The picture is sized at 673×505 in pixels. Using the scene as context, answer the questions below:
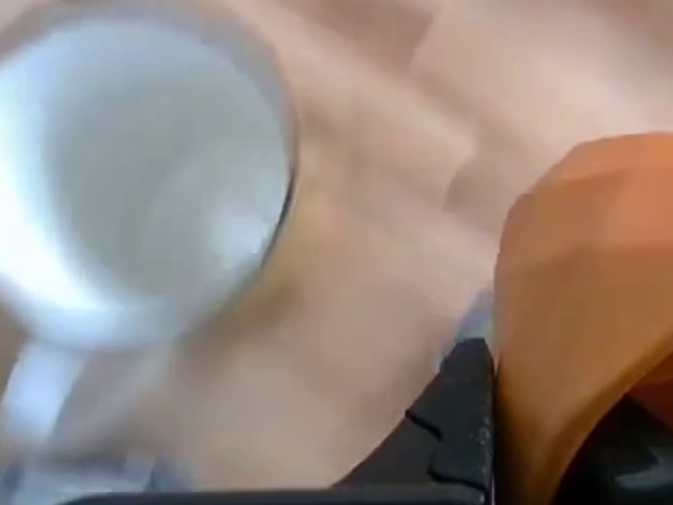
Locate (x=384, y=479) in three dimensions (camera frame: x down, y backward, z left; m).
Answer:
(0.022, -0.059, -0.005)

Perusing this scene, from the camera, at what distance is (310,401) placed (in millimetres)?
281

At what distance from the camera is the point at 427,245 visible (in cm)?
28.5

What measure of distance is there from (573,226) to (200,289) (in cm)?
11.0

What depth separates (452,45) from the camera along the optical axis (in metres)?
0.293

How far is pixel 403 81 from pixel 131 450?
0.209 meters

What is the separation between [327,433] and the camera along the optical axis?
27.9 cm

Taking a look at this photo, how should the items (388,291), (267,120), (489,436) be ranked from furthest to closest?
1. (388,291)
2. (267,120)
3. (489,436)

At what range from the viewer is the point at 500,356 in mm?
92

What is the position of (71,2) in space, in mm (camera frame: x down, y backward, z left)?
(-115, -307, 120)

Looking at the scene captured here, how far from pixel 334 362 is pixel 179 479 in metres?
0.081

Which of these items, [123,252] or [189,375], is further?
[189,375]

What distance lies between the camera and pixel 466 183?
0.286 meters

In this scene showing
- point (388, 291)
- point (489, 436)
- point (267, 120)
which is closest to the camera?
point (489, 436)

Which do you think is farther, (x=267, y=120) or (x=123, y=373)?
(x=123, y=373)

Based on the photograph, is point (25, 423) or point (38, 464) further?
point (38, 464)

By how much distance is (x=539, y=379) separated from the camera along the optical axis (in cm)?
7.5

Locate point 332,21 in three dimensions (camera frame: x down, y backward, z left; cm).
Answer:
(-11.2, -29.9, 0.0)

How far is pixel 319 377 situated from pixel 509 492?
21.1 cm

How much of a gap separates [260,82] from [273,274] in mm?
124

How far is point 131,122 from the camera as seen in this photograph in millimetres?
193

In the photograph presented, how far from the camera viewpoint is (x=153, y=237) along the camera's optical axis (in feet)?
0.614

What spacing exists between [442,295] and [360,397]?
6.1cm
